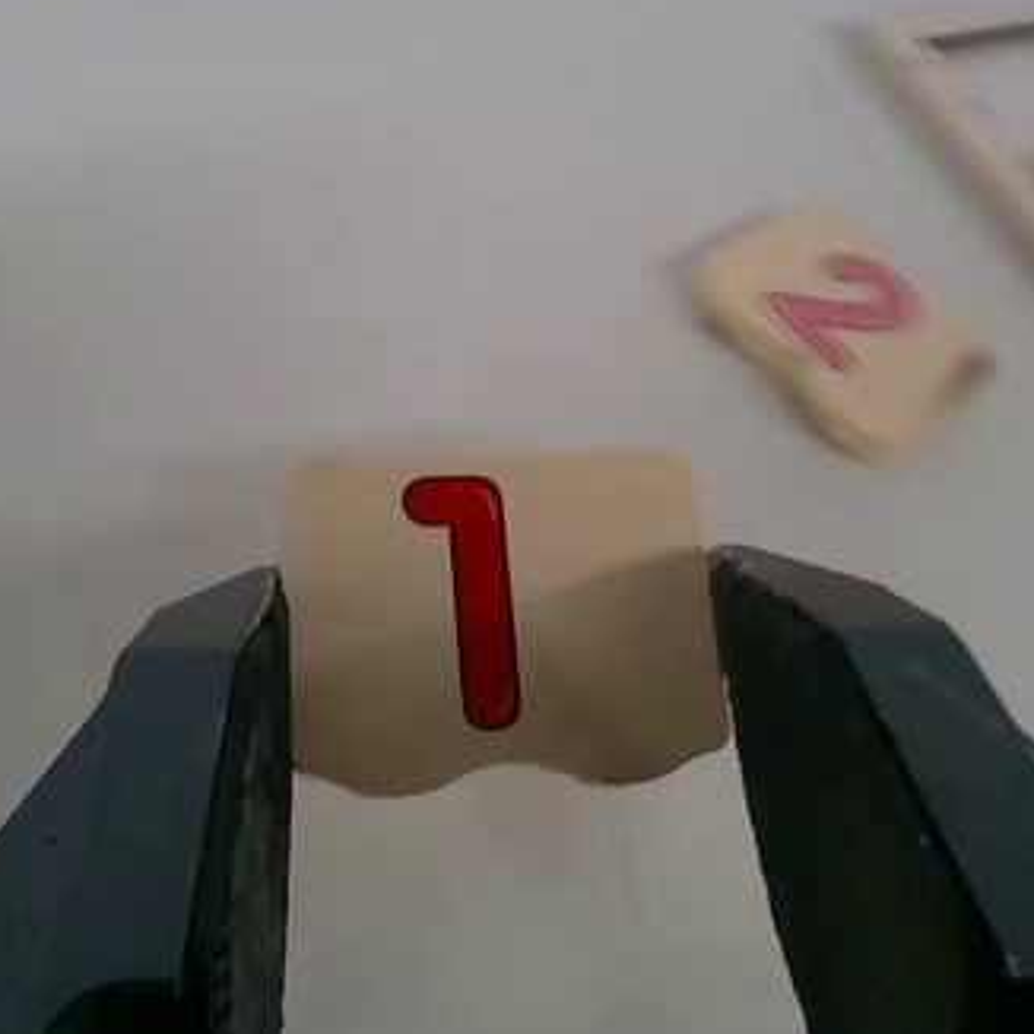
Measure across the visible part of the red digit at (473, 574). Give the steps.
True size: about 2.0 cm
Edges: (445, 478), (516, 721)
Size in pixels = sqrt((516 - 445)^2 + (721 - 478)^2) = 253 px
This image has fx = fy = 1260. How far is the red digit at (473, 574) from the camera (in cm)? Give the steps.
Depth = focal length * true size / size in pixels = 1260 * 2.0 / 253 = 10.0 cm
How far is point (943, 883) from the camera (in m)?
0.062
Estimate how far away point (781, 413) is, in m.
0.155
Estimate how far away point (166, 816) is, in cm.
6.5
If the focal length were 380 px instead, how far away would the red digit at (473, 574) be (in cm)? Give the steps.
Depth = focal length * true size / size in pixels = 380 * 2.0 / 253 = 3.0 cm
